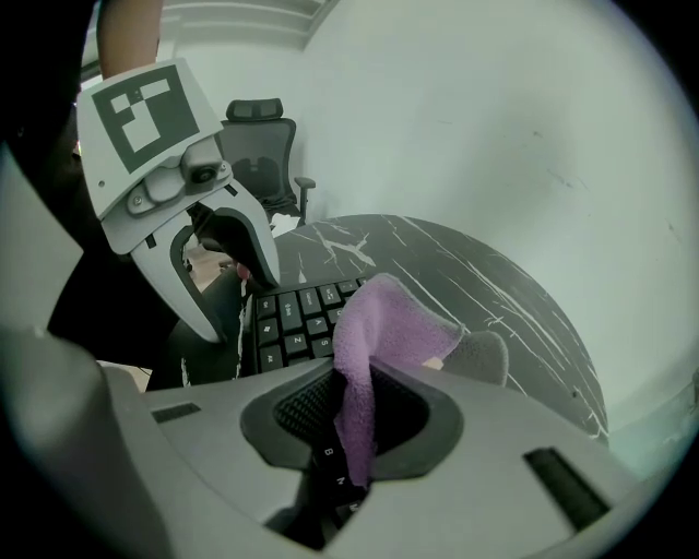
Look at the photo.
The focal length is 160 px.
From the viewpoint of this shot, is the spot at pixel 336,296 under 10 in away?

Yes

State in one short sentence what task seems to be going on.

A keyboard seems to be being wiped with a cloth.

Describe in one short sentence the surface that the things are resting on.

It is a dark, rounded tabletop with white marble-like veins.

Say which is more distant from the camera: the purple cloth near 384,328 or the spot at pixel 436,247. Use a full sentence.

Comparing the spot at pixel 436,247 and the purple cloth near 384,328, the more distant object is the spot at pixel 436,247.

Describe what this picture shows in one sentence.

A gripper in the foreground holds a purple cloth over a black keyboard on a dark round table, with a second white gripper to the left and an office chair behind.

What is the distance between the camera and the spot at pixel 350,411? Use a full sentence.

The distance between the camera and the spot at pixel 350,411 comes out to 3.6 in.

